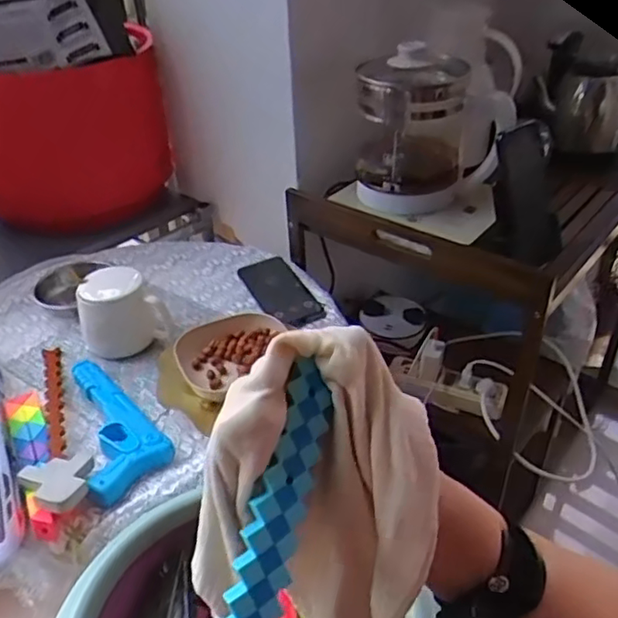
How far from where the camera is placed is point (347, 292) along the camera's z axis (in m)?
1.148

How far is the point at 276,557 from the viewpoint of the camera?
304 millimetres

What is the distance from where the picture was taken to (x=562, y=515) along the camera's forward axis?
6.176ft

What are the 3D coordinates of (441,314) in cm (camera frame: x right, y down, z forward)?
(24.1, 1.1, 108.6)

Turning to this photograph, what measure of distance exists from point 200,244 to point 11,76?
0.384 meters

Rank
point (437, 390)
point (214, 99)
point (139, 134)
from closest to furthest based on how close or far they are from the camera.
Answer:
point (437, 390) < point (139, 134) < point (214, 99)

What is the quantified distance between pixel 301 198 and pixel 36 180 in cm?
59.0

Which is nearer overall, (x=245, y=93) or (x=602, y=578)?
(x=602, y=578)

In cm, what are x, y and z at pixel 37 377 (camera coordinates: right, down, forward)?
(-35.0, 8.8, 77.3)

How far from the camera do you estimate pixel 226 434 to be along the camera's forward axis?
0.302m

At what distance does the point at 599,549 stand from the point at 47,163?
6.280 ft

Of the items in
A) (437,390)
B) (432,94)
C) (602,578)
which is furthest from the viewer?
(437,390)

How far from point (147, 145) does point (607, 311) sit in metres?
1.046

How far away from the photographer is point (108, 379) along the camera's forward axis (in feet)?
2.413

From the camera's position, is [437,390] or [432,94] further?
[437,390]

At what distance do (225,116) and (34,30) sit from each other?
0.375 metres

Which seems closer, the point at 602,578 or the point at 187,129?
the point at 602,578

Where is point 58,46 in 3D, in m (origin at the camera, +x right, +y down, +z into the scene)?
(-0.394, -0.414, 0.942)

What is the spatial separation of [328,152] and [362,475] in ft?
2.214

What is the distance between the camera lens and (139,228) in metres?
1.256

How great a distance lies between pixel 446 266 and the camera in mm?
776

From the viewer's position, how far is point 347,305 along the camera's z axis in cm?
112.3

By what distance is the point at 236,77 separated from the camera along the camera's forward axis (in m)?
1.085
